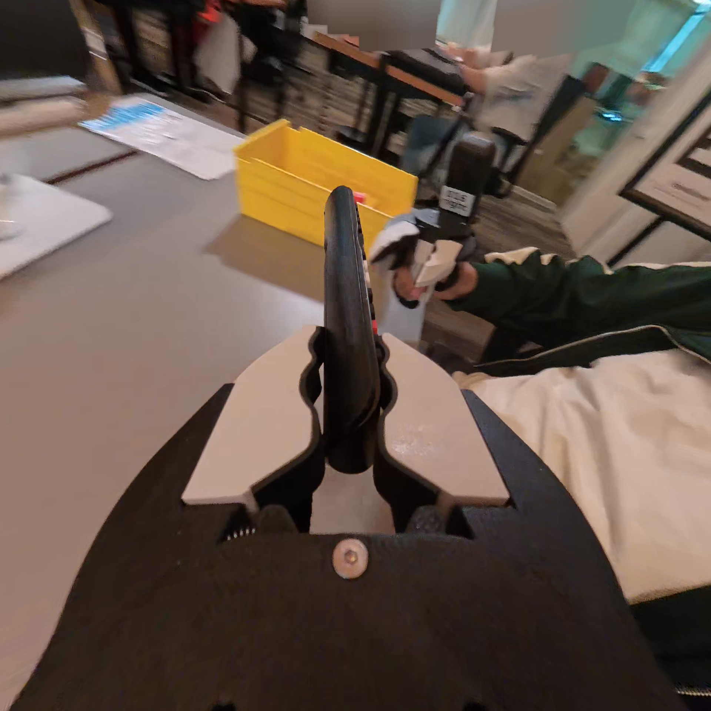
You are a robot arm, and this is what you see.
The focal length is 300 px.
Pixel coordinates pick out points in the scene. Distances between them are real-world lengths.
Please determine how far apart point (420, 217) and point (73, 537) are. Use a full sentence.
The direct distance between point (420, 217) and point (73, 537) works out to 0.437 meters.
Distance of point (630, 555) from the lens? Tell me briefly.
Point (630, 555) lies at roughly 0.245 meters from the camera.
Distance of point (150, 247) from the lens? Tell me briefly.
Point (150, 247) is at a depth of 0.415 meters.
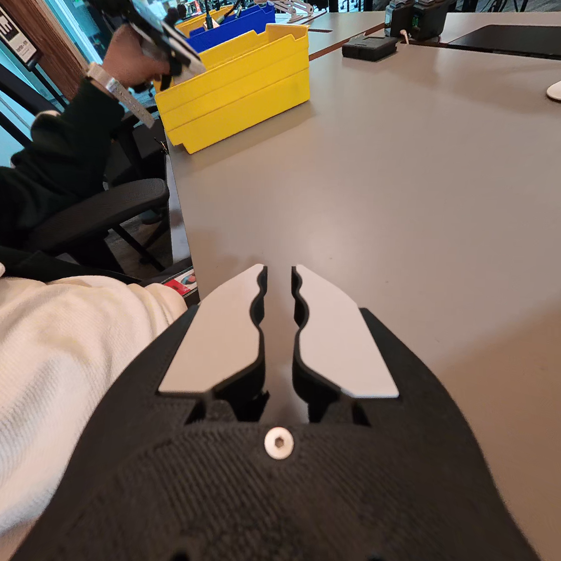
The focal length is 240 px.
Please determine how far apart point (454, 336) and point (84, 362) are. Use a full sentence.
The direct distance between point (454, 336) and point (84, 362) works out to 0.276 meters.
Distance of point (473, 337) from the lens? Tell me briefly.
Point (473, 337) lies at roughly 0.162 meters from the camera.
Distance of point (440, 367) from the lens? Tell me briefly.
Point (440, 367) is at a depth of 0.156 meters.
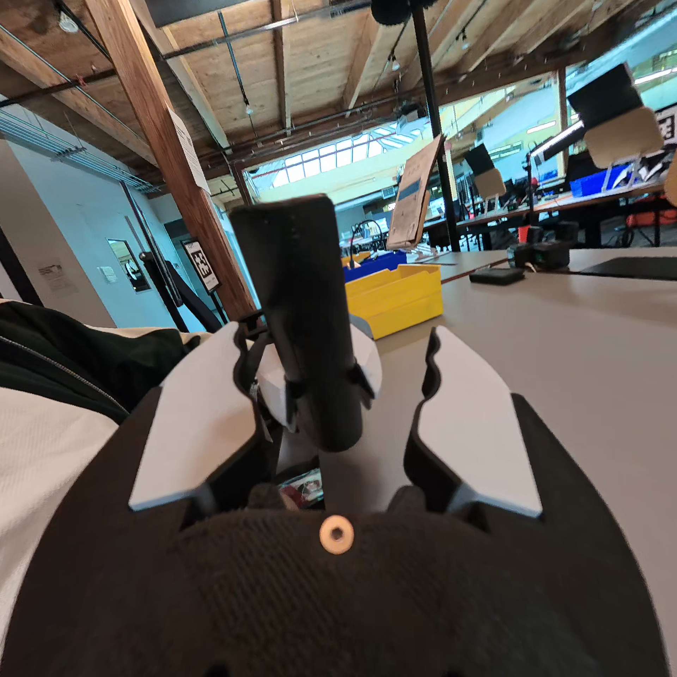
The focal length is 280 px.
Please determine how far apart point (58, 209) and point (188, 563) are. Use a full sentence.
The direct distance between point (58, 209) and point (188, 563) works out to 4.791 meters.
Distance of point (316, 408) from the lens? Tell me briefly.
Point (316, 408) lies at roughly 0.181 meters from the camera.
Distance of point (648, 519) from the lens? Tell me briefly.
Point (648, 519) is at a depth of 0.171 meters.
